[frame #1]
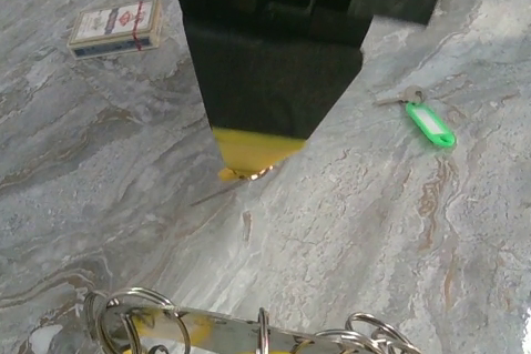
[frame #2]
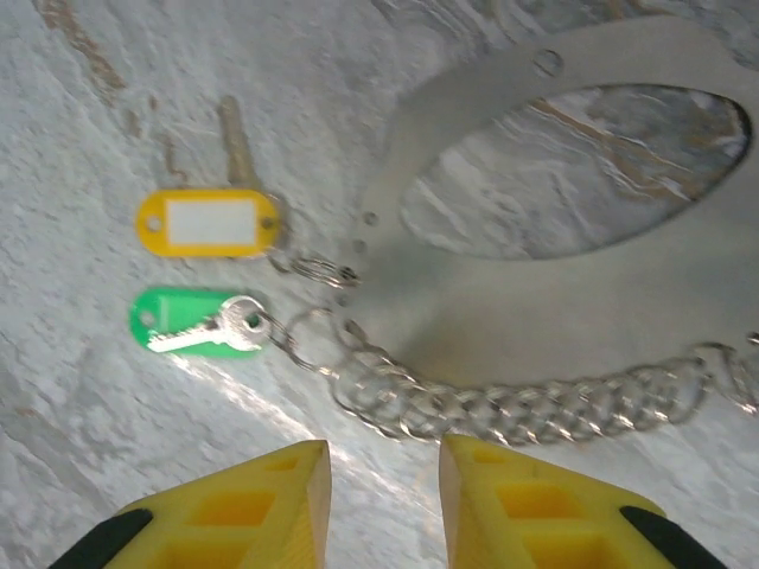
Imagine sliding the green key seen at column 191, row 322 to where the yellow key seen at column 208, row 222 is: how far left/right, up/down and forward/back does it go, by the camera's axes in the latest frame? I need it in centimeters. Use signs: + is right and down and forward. (0.7, -3.3, -0.3)
